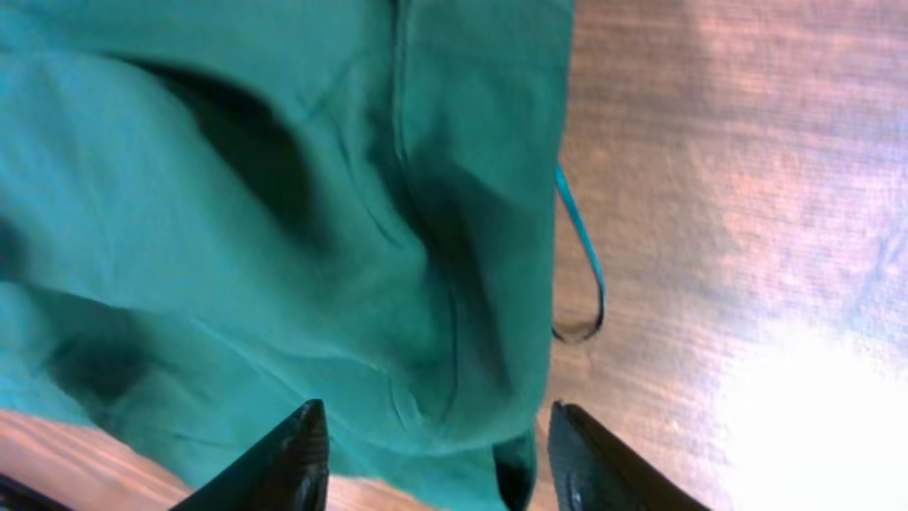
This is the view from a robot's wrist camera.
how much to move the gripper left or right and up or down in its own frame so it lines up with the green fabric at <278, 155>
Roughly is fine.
7 cm left and 3 cm up.
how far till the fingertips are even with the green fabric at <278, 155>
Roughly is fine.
11 cm.
